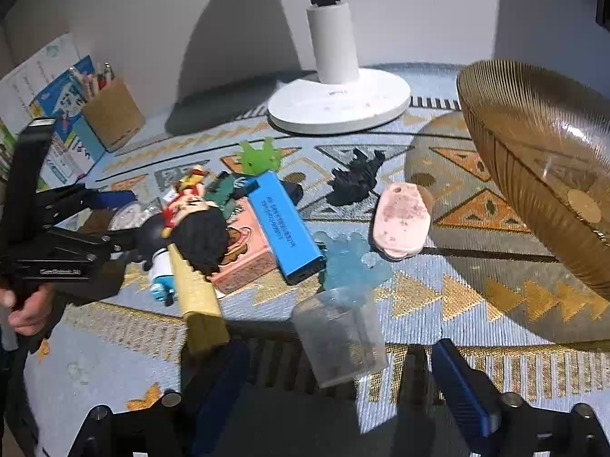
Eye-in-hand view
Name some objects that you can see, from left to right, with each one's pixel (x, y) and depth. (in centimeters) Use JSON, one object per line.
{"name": "green toy", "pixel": [220, 191], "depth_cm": 17.8}
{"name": "pink box", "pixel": [249, 256], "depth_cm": 15.2}
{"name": "green toy", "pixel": [253, 161], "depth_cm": 20.8}
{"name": "blue box", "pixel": [298, 257], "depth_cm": 15.3}
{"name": "clear plastic cup", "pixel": [339, 329], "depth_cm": 11.8}
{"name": "translucent blue toy", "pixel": [351, 261], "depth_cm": 14.4}
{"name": "black toy figure", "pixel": [352, 186], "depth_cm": 17.4}
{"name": "pink oval object", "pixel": [402, 221], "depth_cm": 16.0}

